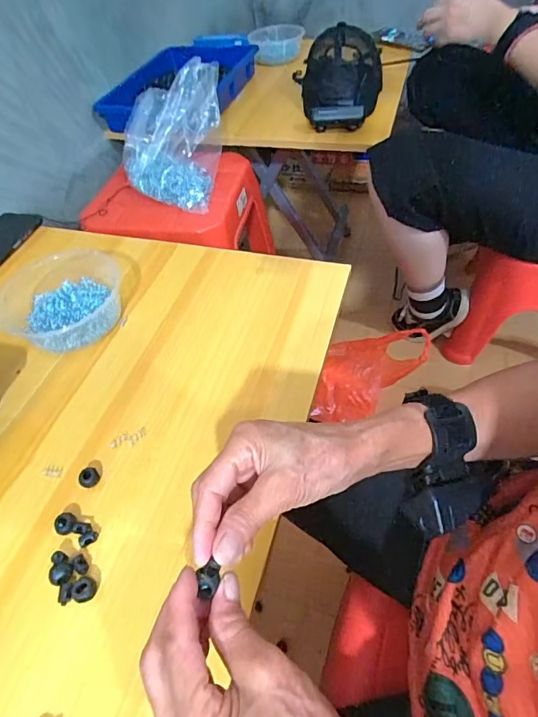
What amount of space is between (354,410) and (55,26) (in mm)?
801

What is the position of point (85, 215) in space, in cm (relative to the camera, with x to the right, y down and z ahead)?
(-29.4, -22.9, 67.2)

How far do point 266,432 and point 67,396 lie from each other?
25.8 centimetres

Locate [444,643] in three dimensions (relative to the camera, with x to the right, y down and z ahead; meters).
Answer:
(0.118, 0.192, 0.298)

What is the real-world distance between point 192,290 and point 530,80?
0.58 metres

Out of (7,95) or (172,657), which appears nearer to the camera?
(172,657)

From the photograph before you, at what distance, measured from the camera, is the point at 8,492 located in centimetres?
38.0

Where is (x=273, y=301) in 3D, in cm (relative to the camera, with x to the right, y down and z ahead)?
(0.5, -6.8, 50.2)

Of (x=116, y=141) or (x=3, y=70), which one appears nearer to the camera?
(x=3, y=70)

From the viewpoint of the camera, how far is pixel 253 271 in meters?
0.53

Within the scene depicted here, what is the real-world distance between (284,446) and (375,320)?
843 millimetres

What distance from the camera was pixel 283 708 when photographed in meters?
0.21

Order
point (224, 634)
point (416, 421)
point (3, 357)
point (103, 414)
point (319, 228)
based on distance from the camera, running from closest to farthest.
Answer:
point (224, 634), point (416, 421), point (103, 414), point (3, 357), point (319, 228)

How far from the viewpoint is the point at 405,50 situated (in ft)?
2.58

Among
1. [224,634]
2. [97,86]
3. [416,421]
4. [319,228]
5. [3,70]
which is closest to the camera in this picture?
[224,634]

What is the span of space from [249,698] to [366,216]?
114.7 cm

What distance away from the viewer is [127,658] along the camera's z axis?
1.009ft

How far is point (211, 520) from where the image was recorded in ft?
0.85

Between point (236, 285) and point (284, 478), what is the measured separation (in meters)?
0.31

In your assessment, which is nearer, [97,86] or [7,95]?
[7,95]

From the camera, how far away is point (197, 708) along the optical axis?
0.20m

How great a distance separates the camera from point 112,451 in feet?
1.31

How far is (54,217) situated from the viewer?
70.3cm
